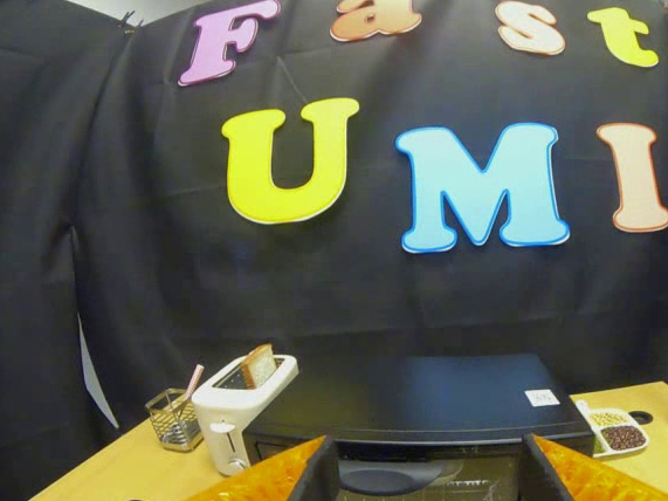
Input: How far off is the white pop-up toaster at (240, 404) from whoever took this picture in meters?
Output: 0.421
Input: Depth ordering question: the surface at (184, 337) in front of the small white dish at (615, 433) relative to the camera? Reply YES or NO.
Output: NO
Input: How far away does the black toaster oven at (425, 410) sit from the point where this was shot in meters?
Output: 0.339
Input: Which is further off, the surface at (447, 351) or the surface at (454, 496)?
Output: surface at (447, 351)
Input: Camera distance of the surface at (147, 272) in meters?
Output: 0.926
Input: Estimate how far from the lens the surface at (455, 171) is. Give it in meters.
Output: 0.786
